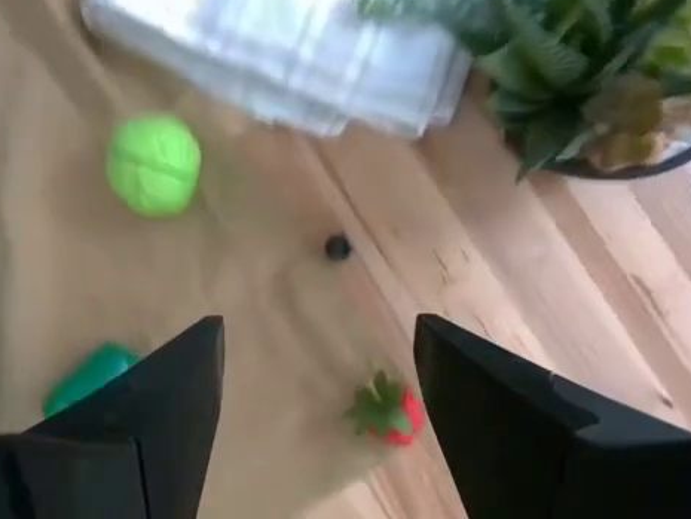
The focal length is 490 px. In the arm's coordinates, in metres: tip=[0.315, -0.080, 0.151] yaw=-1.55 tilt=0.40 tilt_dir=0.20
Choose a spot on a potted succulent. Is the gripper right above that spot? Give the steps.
Potted succulent: at (612, 58)
Spot straight below the gripper: (318, 295)
Offset right in the image ≈ 0.102 m
Offset up in the image ≈ 0.089 m
Image right, in the arm's axes = (cos(yaw), sin(yaw)) = (cos(-1.55), sin(-1.55)) = (0.021, -1.000)
Image up, in the arm's axes = (-sin(yaw), cos(yaw)) = (1.000, 0.021)
Move = offset right * image right + offset up * image up = 0.102 * (0.021, -1.000) + 0.089 * (1.000, 0.021) = (0.091, -0.100) m
New position = tip + move = (0.315, -0.080) + (0.091, -0.100) = (0.406, -0.180) m
Distance to move = sqrt(0.091^2 + (-0.100)^2) = 0.135 m
Lined up (within 0.02 m)? 0.135 >= 0.02, so no
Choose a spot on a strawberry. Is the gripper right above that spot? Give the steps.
Strawberry: at (387, 414)
Spot straight below the gripper: (318, 295)
Offset right in the image ≈ 0.034 m
Offset up in the image ≈ -0.058 m
Image right, in the arm's axes = (cos(yaw), sin(yaw)) = (cos(-1.55), sin(-1.55)) = (0.021, -1.000)
Image up, in the arm's axes = (-sin(yaw), cos(yaw)) = (1.000, 0.021)
Move = offset right * image right + offset up * image up = 0.034 * (0.021, -1.000) + (-0.058) * (1.000, 0.021) = (-0.057, -0.035) m
New position = tip + move = (0.315, -0.080) + (-0.057, -0.035) = (0.258, -0.115) m
Distance to move = sqrt((-0.057)^2 + (-0.035)^2) = 0.067 m
Lined up (within 0.02 m)? 0.067 >= 0.02, so no
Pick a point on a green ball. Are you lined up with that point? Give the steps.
Green ball: at (153, 161)
Spot straight below the gripper: (318, 295)
Offset right in the image ≈ -0.083 m
Offset up in the image ≈ 0.069 m
Image right, in the arm's axes = (cos(yaw), sin(yaw)) = (cos(-1.55), sin(-1.55)) = (0.021, -1.000)
Image up, in the arm's axes = (-sin(yaw), cos(yaw)) = (1.000, 0.021)
Move = offset right * image right + offset up * image up = -0.083 * (0.021, -1.000) + 0.069 * (1.000, 0.021) = (0.067, 0.084) m
New position = tip + move = (0.315, -0.080) + (0.067, 0.084) = (0.382, 0.004) m
Distance to move = sqrt(0.067^2 + 0.084^2) = 0.107 m
Lined up (within 0.02 m)? 0.107 >= 0.02, so no
